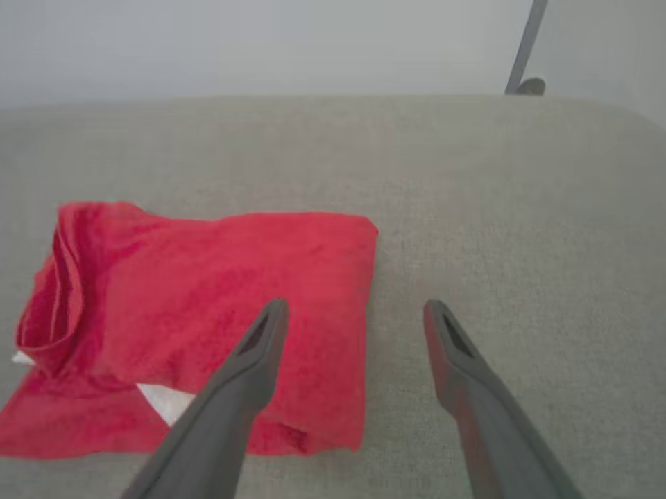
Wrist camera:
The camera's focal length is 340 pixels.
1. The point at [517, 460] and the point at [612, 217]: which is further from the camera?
the point at [612, 217]
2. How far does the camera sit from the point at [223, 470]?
approximately 2.4 inches
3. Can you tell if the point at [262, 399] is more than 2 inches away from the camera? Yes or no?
yes
